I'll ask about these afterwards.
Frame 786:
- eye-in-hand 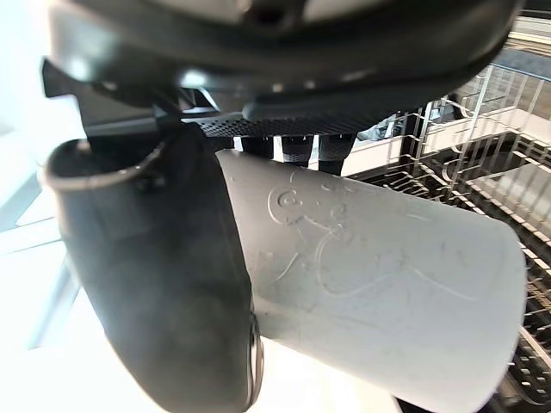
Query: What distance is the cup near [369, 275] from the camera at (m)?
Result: 0.07
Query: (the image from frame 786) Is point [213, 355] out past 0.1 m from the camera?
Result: No.
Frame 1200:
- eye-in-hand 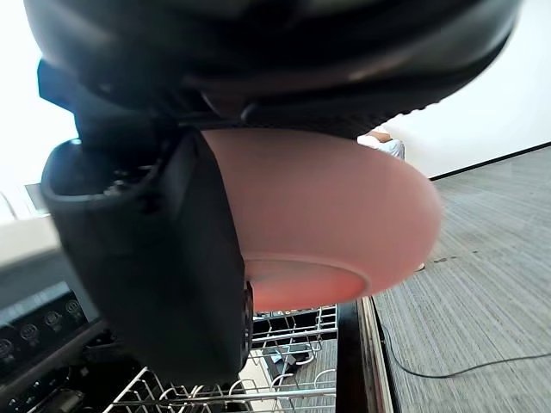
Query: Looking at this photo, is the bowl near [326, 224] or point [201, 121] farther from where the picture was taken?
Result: bowl near [326, 224]
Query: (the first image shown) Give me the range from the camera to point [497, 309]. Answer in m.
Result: 0.07
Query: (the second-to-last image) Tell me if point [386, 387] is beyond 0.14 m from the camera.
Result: No.
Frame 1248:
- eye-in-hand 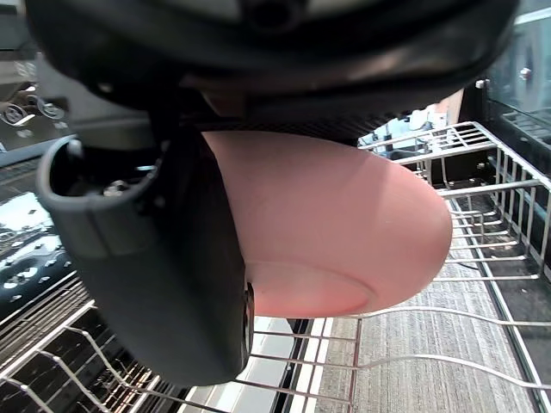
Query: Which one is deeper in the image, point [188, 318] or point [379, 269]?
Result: point [379, 269]
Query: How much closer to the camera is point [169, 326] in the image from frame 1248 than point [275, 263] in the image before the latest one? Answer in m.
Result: 0.03
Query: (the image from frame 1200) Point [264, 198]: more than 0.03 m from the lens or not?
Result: Yes.
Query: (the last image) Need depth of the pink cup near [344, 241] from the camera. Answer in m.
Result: 0.09
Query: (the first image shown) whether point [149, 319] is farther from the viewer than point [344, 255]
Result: No.
